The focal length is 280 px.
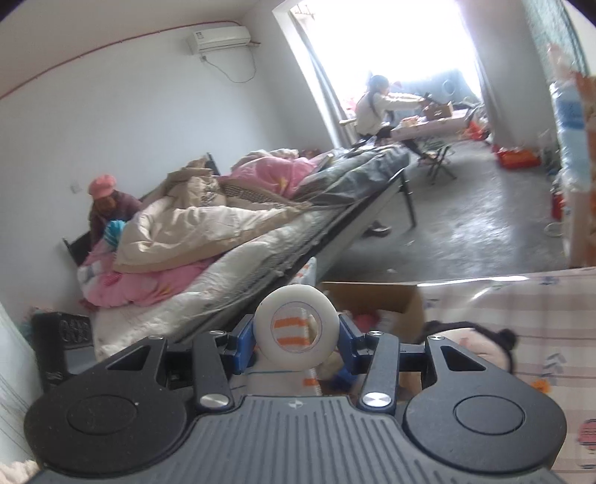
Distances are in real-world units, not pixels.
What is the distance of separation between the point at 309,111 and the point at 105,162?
2357mm

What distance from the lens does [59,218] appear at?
5.781ft

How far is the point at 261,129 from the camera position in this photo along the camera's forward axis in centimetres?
314.7

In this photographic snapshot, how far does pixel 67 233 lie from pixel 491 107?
390.2cm

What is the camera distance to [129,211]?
1543 mm

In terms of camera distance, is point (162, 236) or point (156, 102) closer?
point (162, 236)

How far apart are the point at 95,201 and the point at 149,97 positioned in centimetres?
150.4

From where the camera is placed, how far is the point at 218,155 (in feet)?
9.199

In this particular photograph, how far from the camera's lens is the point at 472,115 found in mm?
2276

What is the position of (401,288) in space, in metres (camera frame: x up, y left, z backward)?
(-0.058, -0.171, -0.436)

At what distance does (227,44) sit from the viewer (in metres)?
2.607

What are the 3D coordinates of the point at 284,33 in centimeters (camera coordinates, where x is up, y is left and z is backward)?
(264.3, 15.6, -257.8)

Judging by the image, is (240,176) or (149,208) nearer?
(149,208)

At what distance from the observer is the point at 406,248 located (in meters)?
1.468

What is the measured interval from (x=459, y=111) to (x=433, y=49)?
1235 mm

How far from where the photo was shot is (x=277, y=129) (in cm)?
329.0

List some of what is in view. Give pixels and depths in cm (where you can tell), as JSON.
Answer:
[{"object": "window", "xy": [397, 37]}, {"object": "pink cap", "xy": [102, 185], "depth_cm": 136.0}]
